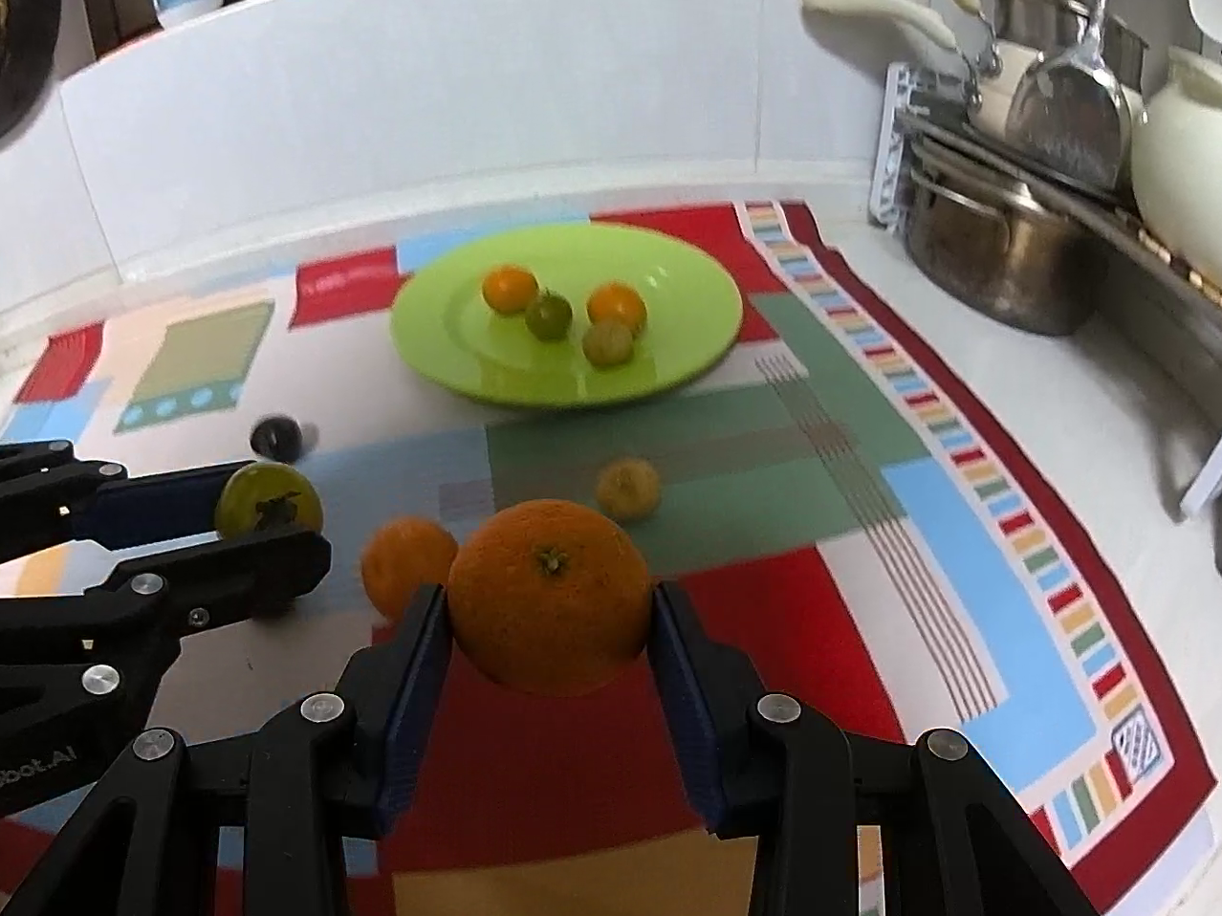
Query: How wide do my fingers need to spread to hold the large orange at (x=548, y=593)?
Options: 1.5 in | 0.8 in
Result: 1.5 in
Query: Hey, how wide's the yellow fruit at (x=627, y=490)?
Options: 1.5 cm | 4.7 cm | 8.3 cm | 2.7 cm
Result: 2.7 cm
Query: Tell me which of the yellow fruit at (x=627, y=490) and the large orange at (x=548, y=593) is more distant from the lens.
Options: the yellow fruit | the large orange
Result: the yellow fruit
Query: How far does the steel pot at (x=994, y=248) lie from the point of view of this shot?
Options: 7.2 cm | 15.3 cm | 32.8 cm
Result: 32.8 cm
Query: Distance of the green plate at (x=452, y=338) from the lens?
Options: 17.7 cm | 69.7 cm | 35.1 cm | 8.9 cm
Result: 35.1 cm
